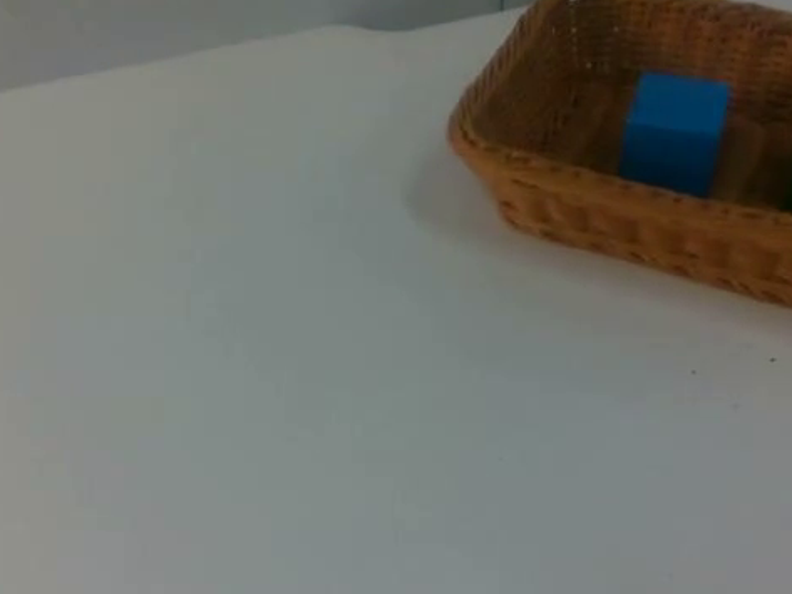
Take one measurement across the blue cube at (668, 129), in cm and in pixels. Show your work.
Actual size ≈ 4.9 cm
Opposite edges: (627, 120), (720, 142)
Size in pixels = √((720 − 627)² + (142 − 120)²) = 96 px
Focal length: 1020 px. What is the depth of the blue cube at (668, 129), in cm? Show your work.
Distance = focal length × actual size ÷ size in pixels = 1020 × 4.9 ÷ 96 = 52.1 cm
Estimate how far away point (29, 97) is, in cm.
70.3
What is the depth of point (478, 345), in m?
0.535
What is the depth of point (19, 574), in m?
0.461
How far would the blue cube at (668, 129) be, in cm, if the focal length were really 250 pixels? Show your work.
Distance = focal length × actual size ÷ size in pixels = 250 × 4.9 ÷ 96 = 12.8 cm
